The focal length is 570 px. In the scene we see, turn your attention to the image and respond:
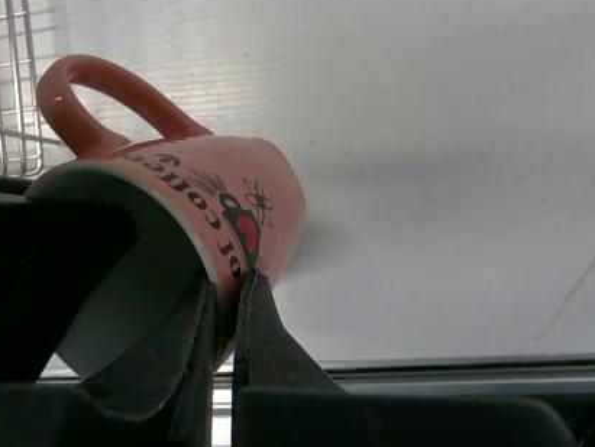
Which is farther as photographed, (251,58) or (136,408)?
(251,58)

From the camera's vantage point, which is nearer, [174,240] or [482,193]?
[174,240]

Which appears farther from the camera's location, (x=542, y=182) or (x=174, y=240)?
(x=542, y=182)

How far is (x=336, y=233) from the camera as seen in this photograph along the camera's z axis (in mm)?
356

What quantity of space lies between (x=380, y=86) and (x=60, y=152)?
0.700 feet

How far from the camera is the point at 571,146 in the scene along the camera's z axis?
0.338 metres

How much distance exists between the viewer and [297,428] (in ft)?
0.107

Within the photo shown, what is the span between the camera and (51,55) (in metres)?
0.366

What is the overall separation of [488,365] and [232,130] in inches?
8.37

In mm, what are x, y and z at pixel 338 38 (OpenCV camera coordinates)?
(24, -112, 346)

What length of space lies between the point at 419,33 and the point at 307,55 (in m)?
0.067

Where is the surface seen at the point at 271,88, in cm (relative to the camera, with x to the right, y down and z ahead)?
(-1.7, -8.4, 35.3)

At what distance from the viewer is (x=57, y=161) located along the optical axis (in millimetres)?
372

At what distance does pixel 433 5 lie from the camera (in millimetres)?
339

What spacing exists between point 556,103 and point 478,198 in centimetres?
6.9

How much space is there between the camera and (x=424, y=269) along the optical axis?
0.352 meters

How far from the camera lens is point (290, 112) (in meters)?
0.353
